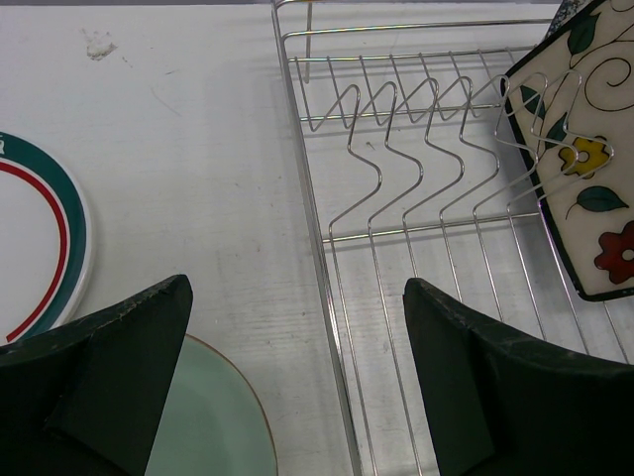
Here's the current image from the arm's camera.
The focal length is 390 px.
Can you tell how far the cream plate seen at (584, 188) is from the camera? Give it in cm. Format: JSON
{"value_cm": 29.8}

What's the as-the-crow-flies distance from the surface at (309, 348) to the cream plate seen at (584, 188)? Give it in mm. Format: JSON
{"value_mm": 246}

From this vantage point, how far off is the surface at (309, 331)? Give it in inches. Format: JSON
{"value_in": 11.9}

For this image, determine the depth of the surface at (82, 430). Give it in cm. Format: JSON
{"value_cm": 8.1}

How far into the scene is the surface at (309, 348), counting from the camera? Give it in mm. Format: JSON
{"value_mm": 297}

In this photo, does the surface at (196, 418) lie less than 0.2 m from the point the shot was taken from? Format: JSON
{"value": false}

